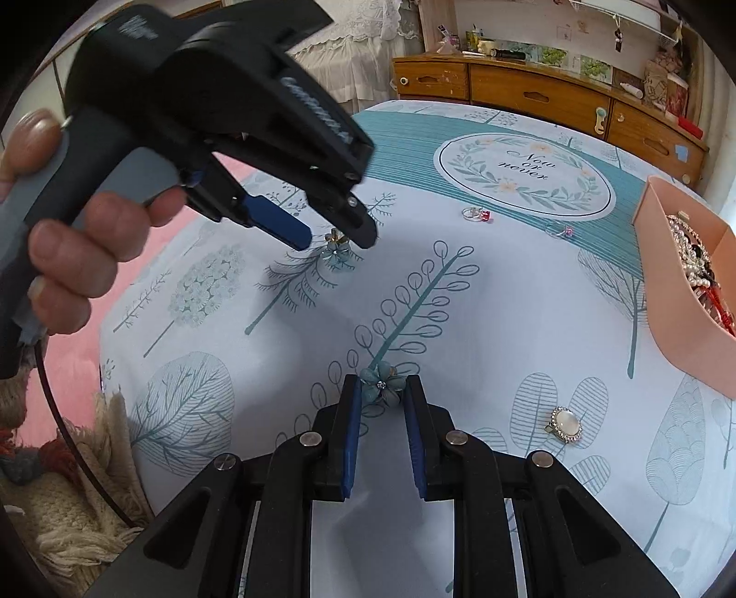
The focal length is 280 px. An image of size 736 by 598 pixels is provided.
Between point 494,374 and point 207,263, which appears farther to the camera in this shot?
point 207,263

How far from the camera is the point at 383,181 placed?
0.249 metres

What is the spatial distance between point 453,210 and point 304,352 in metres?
0.153

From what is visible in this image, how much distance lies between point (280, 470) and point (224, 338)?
135mm

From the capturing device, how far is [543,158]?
0.248 metres

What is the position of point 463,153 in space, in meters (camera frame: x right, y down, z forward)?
(0.093, -0.182, 0.267)

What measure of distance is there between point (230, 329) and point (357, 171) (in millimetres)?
143

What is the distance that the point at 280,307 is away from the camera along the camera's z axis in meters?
0.177

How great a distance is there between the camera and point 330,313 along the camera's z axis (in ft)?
0.549

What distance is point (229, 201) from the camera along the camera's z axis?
141mm

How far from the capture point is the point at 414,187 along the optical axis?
0.769ft

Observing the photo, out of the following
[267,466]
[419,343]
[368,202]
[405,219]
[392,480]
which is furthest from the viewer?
[368,202]

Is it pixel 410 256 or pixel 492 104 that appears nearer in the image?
pixel 410 256

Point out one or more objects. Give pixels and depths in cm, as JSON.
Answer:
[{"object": "round printed wreath", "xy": [525, 167], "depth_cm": 23.8}]

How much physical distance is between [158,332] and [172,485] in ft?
0.445

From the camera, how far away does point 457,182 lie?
23.1 cm

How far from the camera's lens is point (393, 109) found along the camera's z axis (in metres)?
0.419

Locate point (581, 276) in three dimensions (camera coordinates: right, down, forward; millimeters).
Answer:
(134, -27, 152)
